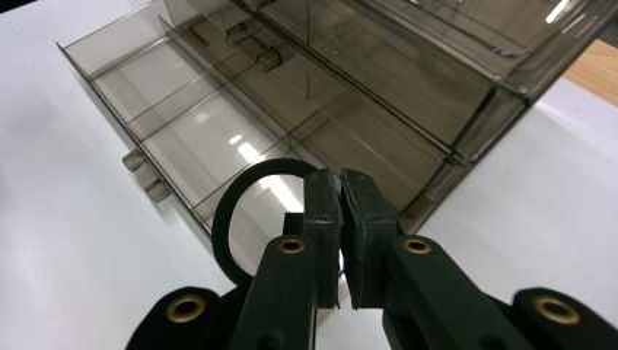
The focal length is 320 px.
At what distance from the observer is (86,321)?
0.489 feet

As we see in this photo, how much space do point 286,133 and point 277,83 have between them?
41mm

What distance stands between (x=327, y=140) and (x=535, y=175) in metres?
0.12

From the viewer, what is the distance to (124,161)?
171 millimetres

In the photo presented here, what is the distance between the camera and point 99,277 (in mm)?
159

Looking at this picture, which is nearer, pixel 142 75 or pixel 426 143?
pixel 426 143

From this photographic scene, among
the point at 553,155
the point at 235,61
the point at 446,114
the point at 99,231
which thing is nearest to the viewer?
the point at 446,114

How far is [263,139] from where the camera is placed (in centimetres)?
19.9

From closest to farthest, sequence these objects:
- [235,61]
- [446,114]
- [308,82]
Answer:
[446,114] < [308,82] < [235,61]

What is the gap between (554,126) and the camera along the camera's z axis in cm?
20.5

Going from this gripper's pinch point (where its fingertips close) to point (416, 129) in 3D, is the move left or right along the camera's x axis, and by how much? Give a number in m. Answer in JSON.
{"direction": "right", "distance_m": 0.030}

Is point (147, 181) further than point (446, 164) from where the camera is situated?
Yes

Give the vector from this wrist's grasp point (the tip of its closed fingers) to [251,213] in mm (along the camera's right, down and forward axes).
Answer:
(-40, 15, 63)

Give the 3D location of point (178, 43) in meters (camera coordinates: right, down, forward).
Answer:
(-0.101, -0.102, 0.245)

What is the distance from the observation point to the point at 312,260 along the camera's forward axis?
0.213 ft

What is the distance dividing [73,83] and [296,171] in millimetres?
216

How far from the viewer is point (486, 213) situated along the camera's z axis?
17.5 cm

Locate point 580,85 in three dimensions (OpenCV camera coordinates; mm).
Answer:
(216, -71, 249)

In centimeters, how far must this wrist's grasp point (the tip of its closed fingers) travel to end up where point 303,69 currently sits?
6.6

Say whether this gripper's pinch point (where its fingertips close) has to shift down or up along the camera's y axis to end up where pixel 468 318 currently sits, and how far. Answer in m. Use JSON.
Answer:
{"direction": "down", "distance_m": 0.016}

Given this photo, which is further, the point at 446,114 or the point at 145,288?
the point at 145,288

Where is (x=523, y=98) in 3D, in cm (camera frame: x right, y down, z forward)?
(5.3, -1.9, 7.7)

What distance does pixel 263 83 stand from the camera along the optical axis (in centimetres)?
21.6

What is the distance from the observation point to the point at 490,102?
0.08 m

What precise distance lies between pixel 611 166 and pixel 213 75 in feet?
0.86

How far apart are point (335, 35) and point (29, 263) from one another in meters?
0.19

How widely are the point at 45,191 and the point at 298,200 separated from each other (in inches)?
5.80
